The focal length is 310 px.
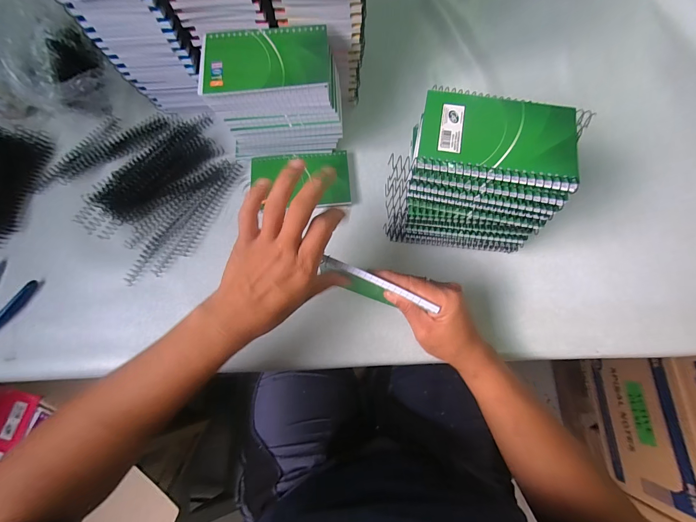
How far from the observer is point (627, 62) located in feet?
1.514

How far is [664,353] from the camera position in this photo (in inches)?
13.74

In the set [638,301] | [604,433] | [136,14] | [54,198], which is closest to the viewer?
[136,14]

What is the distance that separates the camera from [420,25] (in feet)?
1.692

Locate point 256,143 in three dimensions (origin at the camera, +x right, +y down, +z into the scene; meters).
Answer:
(-0.116, -0.148, 0.397)

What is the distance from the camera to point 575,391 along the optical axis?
3.133ft

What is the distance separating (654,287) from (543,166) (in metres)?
0.247

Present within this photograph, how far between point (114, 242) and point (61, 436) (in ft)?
0.818

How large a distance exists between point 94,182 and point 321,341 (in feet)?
1.211

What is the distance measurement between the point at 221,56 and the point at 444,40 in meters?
0.371

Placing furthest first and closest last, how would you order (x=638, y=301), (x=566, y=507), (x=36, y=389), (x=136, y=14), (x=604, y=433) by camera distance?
(x=604, y=433)
(x=36, y=389)
(x=638, y=301)
(x=136, y=14)
(x=566, y=507)

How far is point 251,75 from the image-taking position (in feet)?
1.059

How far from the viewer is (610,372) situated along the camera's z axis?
0.815 metres

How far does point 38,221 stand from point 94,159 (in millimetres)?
109

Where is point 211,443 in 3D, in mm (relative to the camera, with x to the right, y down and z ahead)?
(-433, 579, 998)

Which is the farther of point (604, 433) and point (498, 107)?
point (604, 433)

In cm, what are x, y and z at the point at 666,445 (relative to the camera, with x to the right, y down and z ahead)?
(68.1, 39.5, 67.1)

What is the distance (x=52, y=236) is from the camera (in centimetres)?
40.8

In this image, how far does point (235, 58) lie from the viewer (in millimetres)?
327

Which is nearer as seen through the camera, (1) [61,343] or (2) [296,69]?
(2) [296,69]

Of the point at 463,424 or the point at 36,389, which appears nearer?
the point at 463,424

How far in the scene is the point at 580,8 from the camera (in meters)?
0.511

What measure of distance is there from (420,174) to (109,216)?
385mm
